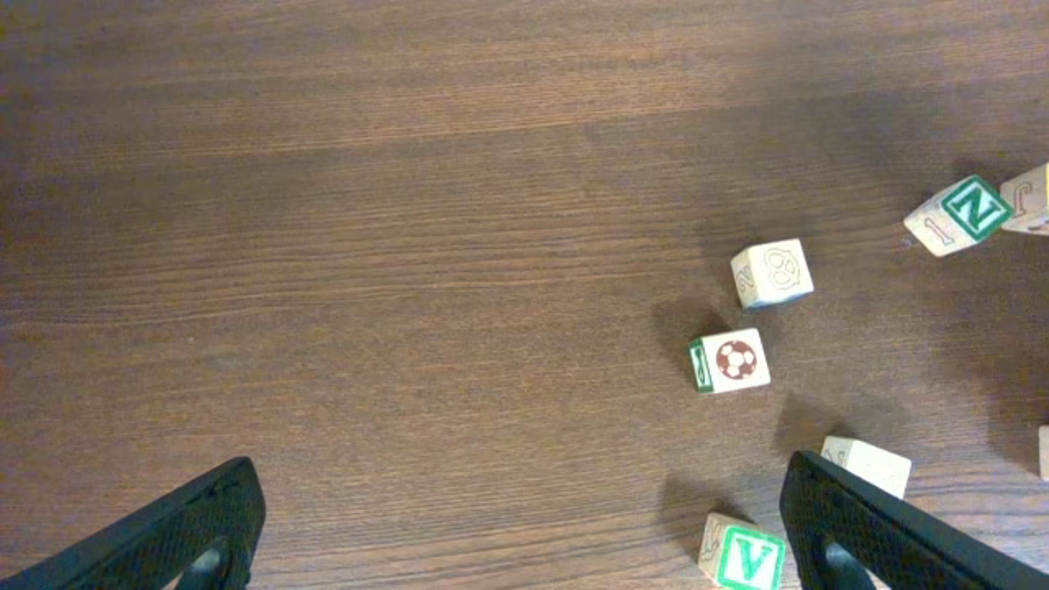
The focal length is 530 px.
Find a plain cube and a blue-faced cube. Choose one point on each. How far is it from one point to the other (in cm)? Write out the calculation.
Plain cube: pixel (771, 269), depth ≈ 29.0 cm
Blue-faced cube: pixel (967, 212), depth ≈ 29.2 cm
Gap across the image ≈ 11.6 cm
Depth gap = 29.2 - 29.0 = 0.2 cm
Distance = sqrt(gap across the image^2 + depth gap^2) = sqrt(11.6^2 + 0.2^2) = 11.6 cm
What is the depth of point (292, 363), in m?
0.32
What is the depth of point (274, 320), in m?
0.33
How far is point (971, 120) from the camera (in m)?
0.34
